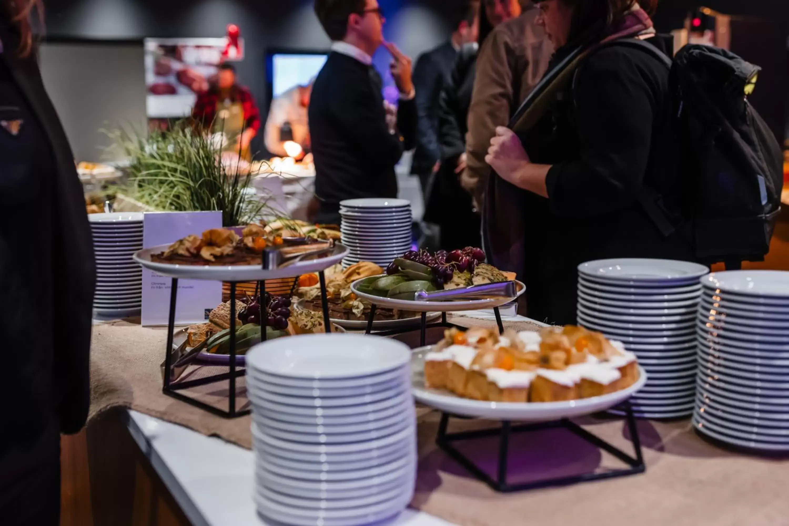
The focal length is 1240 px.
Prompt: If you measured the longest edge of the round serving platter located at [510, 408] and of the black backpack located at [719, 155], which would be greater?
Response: black backpack

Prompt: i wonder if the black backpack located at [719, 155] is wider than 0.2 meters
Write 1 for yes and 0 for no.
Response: 1

